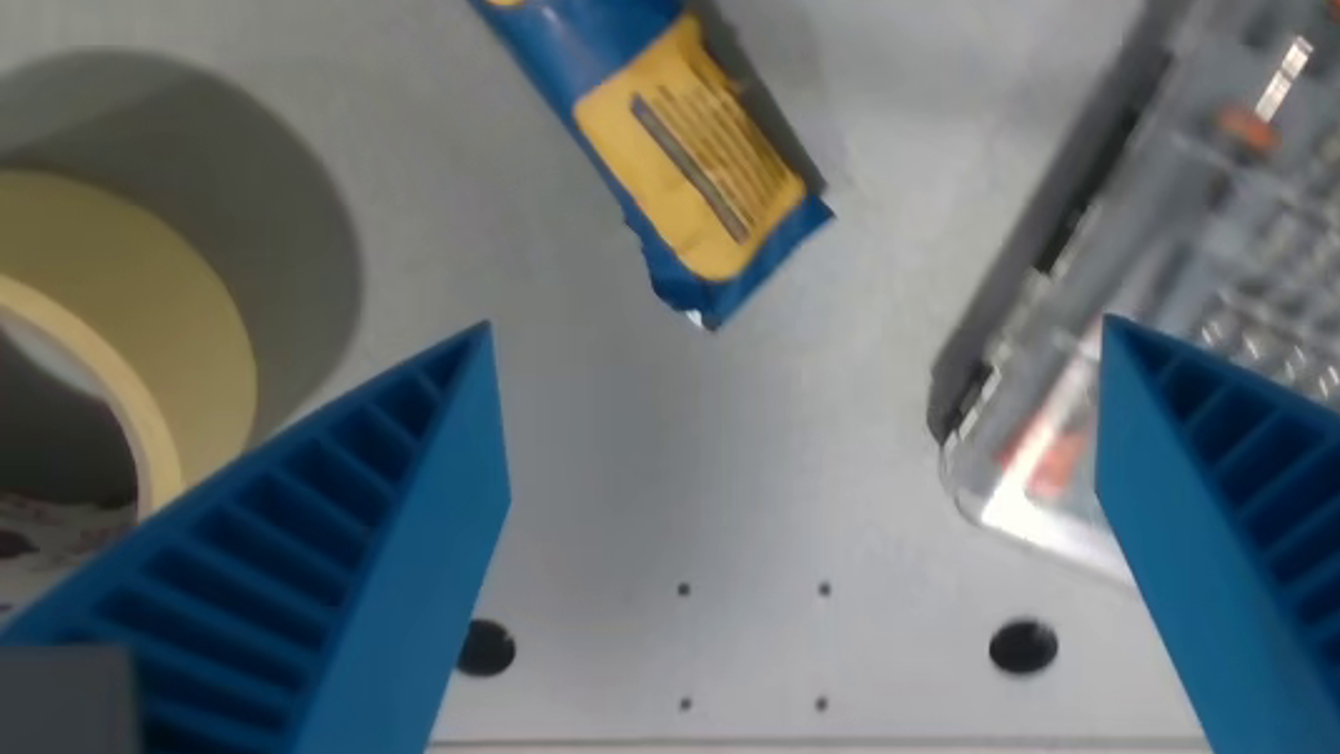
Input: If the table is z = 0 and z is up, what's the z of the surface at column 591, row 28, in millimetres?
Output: 29
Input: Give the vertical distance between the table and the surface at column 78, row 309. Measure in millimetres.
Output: 47
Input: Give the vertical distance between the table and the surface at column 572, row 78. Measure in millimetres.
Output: 28
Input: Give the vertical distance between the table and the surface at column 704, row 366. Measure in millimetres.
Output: 0
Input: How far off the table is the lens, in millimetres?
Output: 322
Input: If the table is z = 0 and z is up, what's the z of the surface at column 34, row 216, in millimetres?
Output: 24
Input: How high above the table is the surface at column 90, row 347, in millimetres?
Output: 49
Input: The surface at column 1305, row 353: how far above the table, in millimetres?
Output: 19
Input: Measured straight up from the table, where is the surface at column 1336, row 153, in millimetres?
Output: 18
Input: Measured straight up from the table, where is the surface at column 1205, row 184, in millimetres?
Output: 17
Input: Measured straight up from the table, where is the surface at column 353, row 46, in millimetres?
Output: 0
